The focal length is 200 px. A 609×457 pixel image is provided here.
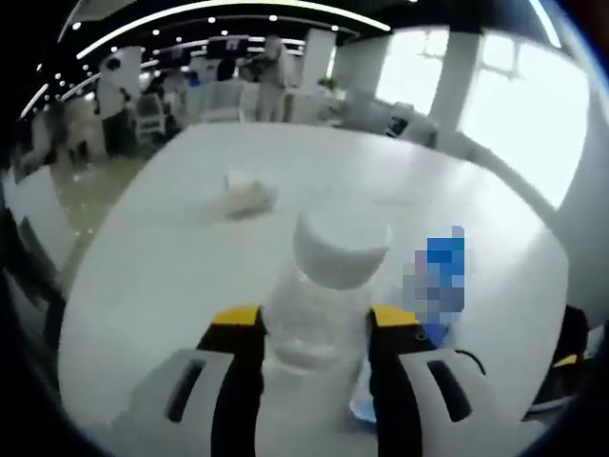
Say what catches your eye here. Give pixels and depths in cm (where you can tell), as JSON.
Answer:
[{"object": "small white crumpled pack", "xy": [250, 193], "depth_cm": 32.4}, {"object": "clear plastic bottle", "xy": [317, 309]}, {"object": "white cap", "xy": [341, 250]}]

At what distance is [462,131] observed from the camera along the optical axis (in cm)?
189.3

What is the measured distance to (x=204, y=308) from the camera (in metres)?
0.191

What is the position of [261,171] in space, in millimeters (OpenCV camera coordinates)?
(-117, -121, 442)

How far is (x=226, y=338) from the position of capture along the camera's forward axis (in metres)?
0.071

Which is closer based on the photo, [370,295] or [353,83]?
[370,295]

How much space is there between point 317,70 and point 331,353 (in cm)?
552.1

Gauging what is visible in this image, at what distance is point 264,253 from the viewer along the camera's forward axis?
0.886 feet

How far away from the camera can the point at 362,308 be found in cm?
22.7

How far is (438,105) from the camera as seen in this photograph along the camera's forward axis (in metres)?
2.135

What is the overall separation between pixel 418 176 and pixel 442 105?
2.600 meters

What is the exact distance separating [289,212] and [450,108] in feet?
9.823

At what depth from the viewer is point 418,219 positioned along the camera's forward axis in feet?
1.322

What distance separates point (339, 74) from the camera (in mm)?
4470

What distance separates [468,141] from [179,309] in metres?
2.933

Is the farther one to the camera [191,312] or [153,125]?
[153,125]

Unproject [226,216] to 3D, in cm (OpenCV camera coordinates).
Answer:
(-14.1, -1.3, 31.3)

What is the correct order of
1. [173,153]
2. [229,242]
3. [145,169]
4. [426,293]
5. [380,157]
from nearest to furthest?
[426,293], [229,242], [145,169], [173,153], [380,157]
